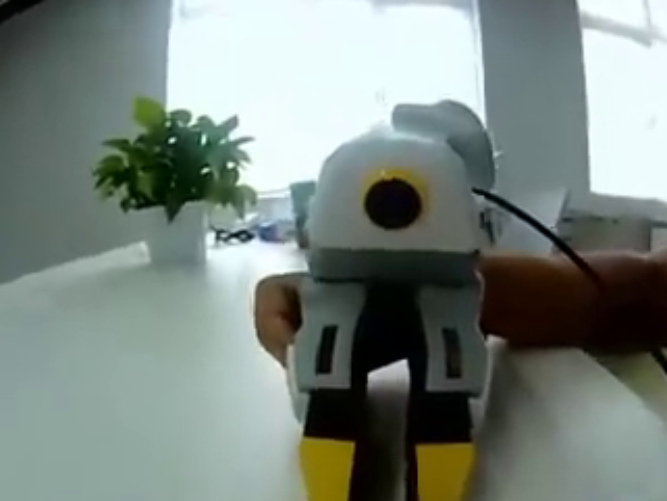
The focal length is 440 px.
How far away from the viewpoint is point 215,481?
170 millimetres

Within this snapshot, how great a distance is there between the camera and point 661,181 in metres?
2.119

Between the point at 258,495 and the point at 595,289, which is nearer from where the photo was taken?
the point at 258,495

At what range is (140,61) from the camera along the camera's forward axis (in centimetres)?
226.8

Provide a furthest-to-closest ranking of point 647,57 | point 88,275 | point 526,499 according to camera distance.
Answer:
point 647,57, point 88,275, point 526,499

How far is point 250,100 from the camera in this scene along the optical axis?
237.5 cm

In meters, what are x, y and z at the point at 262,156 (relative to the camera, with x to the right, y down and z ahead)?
(-0.395, -0.526, 2.404)

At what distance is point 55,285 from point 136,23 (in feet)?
7.166

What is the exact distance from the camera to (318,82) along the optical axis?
2.336 metres

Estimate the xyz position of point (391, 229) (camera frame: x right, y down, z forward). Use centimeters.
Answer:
(2.1, -0.8, 15.9)

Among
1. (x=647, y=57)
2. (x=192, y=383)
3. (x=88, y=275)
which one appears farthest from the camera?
(x=647, y=57)

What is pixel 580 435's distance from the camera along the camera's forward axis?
183 mm

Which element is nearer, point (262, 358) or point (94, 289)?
point (262, 358)

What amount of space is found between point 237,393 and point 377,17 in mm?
2479

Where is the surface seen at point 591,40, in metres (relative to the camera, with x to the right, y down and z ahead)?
(1.464, -1.317, 2.075)

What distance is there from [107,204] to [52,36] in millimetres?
1305

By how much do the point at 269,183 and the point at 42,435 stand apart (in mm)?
2270

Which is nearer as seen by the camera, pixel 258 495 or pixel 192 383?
pixel 258 495

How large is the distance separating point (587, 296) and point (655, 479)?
17.2 centimetres

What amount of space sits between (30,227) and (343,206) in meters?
2.944

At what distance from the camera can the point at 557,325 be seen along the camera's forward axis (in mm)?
292

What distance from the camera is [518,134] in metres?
2.179

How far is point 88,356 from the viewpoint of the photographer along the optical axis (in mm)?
346
